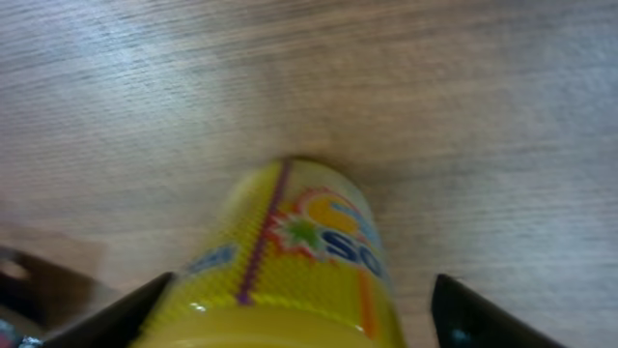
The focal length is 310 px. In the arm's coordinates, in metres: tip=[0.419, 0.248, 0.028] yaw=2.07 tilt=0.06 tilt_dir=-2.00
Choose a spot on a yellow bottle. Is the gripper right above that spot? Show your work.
Yellow bottle: pixel (282, 286)
Going straight down, the gripper lands at: (309, 226)
Offset right in the image ≈ -0.003 m
Offset up in the image ≈ 0.026 m, after correcting for the viewing angle (in raw pixels, the point is below the landing spot)
Image right, in the arm's axes = (cos(yaw), sin(yaw)) = (cos(2.07), sin(2.07)) = (-0.479, 0.878)
Image up, in the arm's axes = (-sin(yaw), cos(yaw)) = (-0.878, -0.479)
Move = offset right × image right + offset up × image up = -0.003 × (-0.479, 0.878) + 0.026 × (-0.878, -0.479) = (-0.021, -0.015) m
New position = tip + move = (0.419, 0.248) + (-0.021, -0.015) = (0.398, 0.233) m
Distance to move = √((-0.021)² + (-0.015)²) = 0.026 m
Lined up (within 0.02 m)? 0.026 ≥ 0.02, so no
